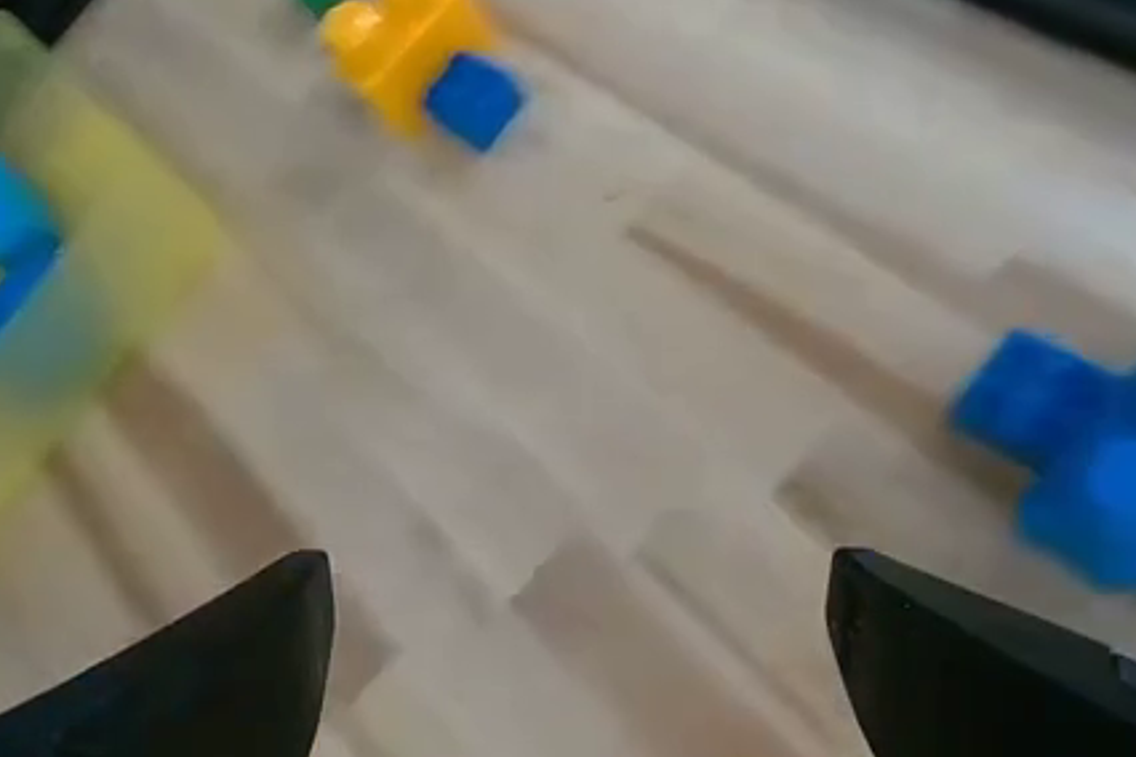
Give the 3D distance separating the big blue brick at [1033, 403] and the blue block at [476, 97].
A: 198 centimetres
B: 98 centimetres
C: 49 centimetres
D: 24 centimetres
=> D
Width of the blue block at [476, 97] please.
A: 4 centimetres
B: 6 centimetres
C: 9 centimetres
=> A
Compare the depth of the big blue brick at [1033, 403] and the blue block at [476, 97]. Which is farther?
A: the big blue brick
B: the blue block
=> B
